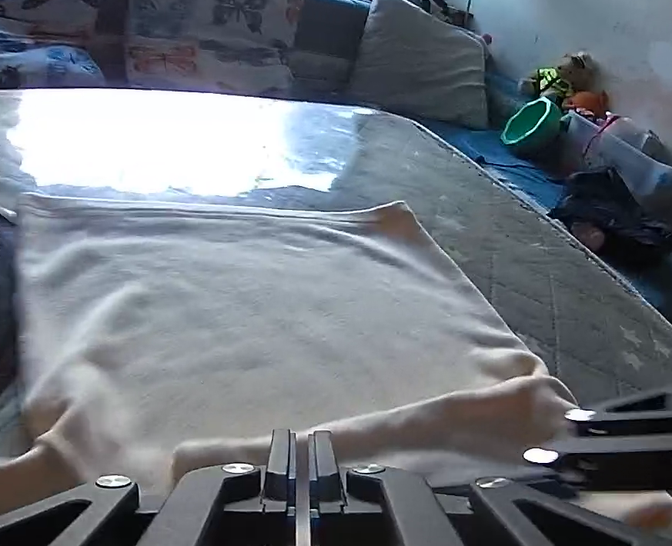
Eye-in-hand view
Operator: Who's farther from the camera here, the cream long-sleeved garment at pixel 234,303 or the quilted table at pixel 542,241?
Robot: the quilted table
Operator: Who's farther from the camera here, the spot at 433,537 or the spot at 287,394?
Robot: the spot at 287,394
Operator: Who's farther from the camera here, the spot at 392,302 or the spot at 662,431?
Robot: the spot at 392,302
